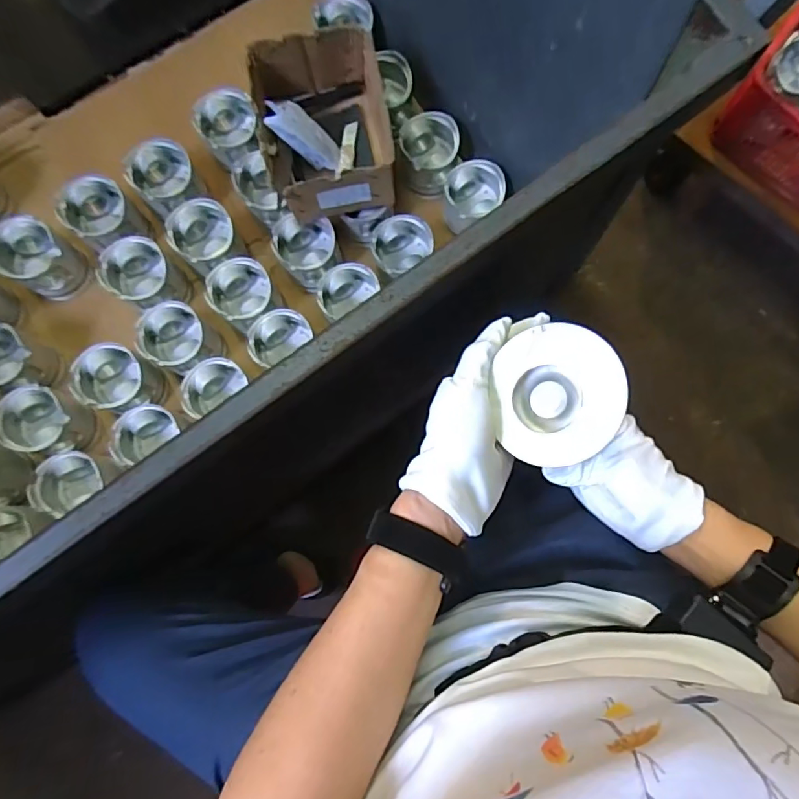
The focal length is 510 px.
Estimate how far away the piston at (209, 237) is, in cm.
78.8
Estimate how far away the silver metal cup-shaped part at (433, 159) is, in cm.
82.7
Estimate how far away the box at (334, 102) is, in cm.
72.8
